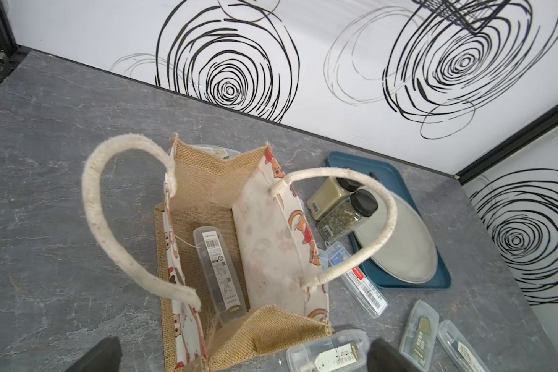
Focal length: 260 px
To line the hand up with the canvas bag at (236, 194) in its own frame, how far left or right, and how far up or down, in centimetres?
1.0 cm to the left and 7.9 cm down

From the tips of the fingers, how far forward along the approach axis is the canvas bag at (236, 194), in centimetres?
28.7 cm

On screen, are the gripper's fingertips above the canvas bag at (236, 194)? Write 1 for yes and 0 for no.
0

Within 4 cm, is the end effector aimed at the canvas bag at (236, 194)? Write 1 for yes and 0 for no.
0

